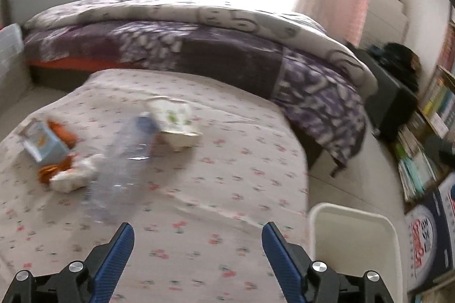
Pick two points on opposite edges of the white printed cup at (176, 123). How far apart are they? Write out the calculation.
Real size ≈ 8.8 cm
Edge pixels: (162, 96), (189, 147)
Size in the image = √((189 − 162)² + (147 − 96)²) = 58 px
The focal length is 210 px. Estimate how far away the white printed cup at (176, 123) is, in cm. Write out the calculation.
Depth = focal length × real size ÷ size in the image = 210 × 8.8 ÷ 58 = 31.9 cm
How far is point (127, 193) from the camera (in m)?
0.260
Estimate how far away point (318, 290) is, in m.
0.057
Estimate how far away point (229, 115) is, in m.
0.371
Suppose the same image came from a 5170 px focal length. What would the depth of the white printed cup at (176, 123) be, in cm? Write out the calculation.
Depth = focal length × real size ÷ size in the image = 5170 × 8.8 ÷ 58 = 784.4 cm
